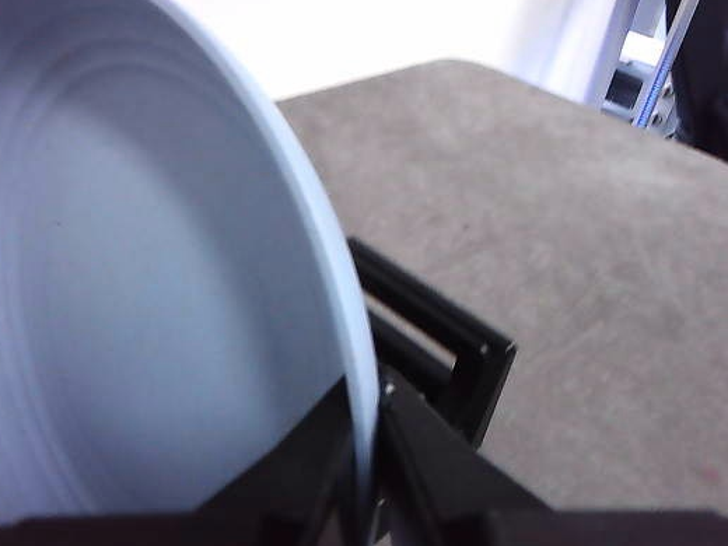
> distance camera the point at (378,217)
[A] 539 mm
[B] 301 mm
A
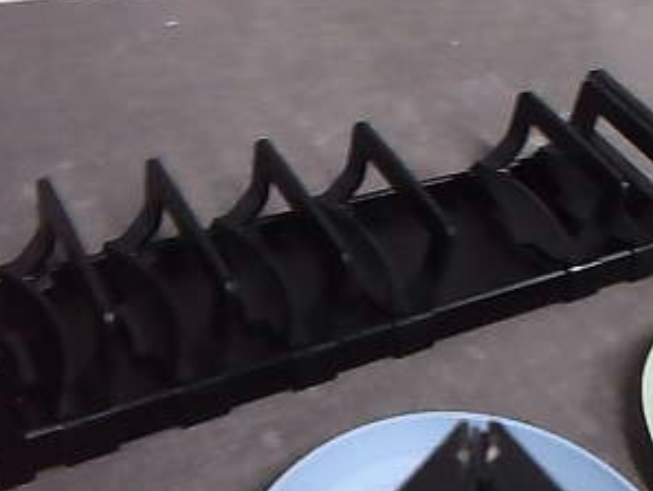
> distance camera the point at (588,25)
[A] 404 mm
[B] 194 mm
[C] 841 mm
C
